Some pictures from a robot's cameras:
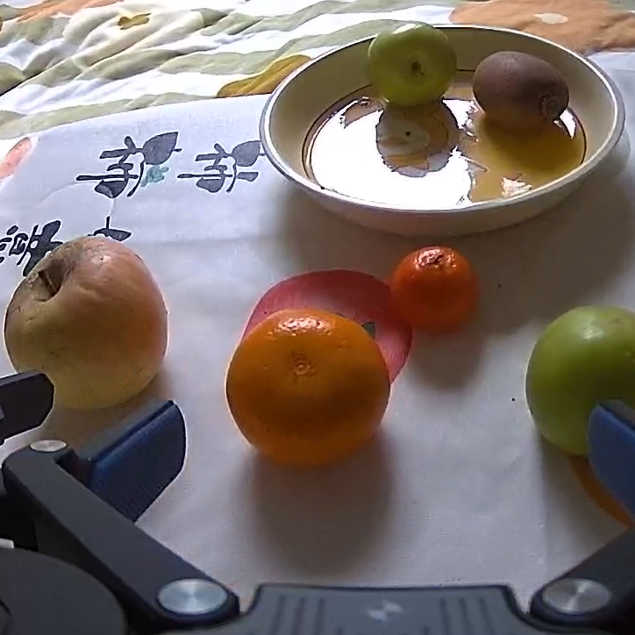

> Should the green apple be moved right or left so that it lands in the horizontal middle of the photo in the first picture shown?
left
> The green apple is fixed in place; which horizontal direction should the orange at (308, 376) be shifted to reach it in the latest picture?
right
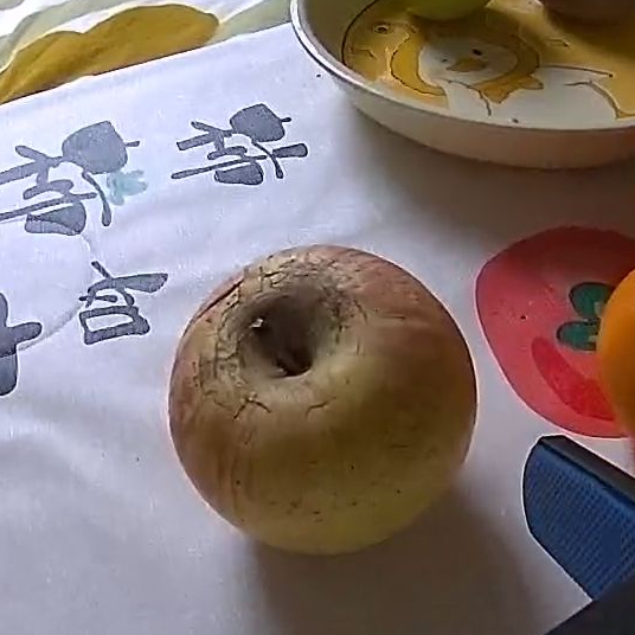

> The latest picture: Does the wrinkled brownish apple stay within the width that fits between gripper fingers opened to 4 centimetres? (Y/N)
N
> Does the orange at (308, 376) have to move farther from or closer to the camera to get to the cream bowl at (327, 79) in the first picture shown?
farther
